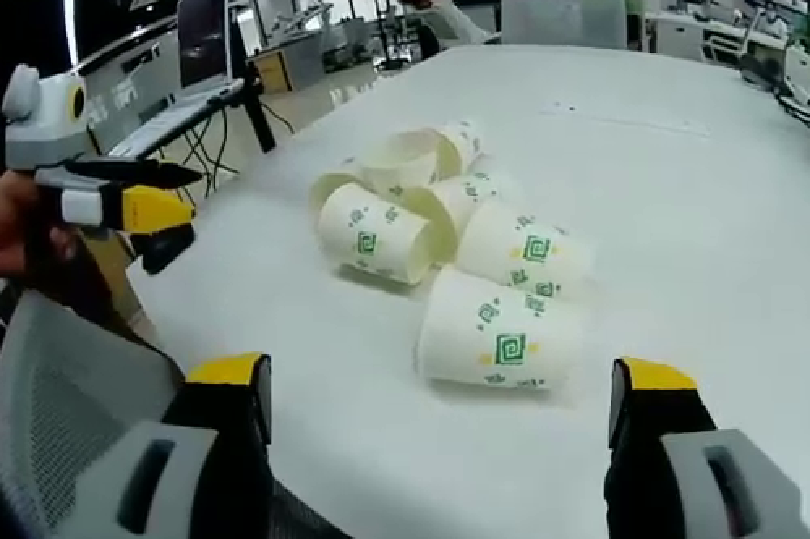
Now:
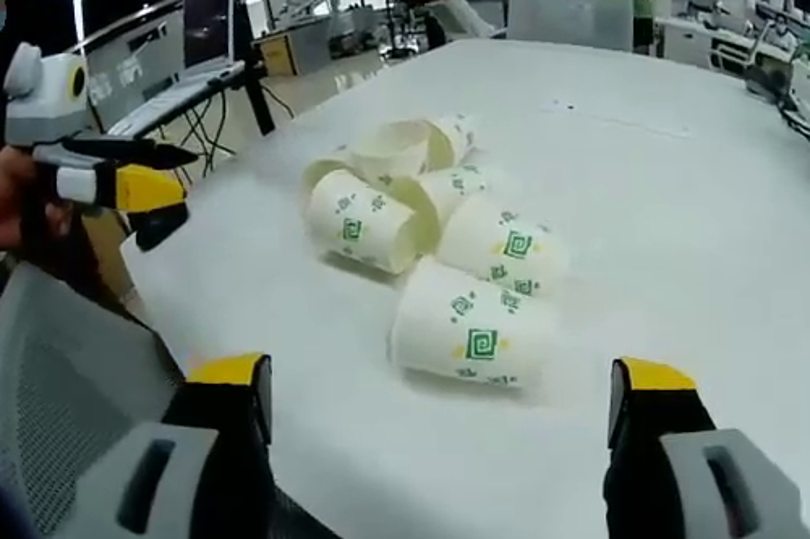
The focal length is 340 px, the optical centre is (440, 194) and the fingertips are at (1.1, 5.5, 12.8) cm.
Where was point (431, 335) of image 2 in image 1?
[456, 345]
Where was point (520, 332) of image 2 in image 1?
[548, 335]
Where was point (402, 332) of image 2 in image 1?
[428, 344]
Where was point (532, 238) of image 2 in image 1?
[550, 241]
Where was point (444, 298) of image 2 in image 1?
[469, 306]
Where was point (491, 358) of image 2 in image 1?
[520, 362]
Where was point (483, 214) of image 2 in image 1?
[499, 220]
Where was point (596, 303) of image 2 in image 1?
[614, 302]
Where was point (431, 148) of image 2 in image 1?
[440, 156]
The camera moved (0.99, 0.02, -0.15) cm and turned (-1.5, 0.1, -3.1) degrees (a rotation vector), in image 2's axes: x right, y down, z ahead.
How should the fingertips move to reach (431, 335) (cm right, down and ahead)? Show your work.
Same point in image 1: (456, 345)
Lens distortion: too large to triangulate
Estimated depth ≈ 16.8 cm
Right of the camera ≈ -0.5 cm
Down from the camera ≈ 7.4 cm
From the fingertips = (right, down, depth) - fingertips = (-0.5, 7.4, 16.8) - (1.1, 5.5, 12.8) = (-1.6, 1.9, 4.0) cm
Would closing now pinch that exact spot? no
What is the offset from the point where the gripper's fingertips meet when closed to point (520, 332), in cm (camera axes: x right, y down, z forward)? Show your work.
Same point in image 1: (548, 335)
Lens distortion: too large to triangulate
Estimated depth ≈ 16.5 cm
Right of the camera ≈ 4.2 cm
Down from the camera ≈ 7.3 cm
From the fingertips = (right, down, depth) - fingertips = (4.2, 7.3, 16.5) - (1.1, 5.5, 12.8) = (3.1, 1.8, 3.7) cm
Would closing now pinch that exact spot? no
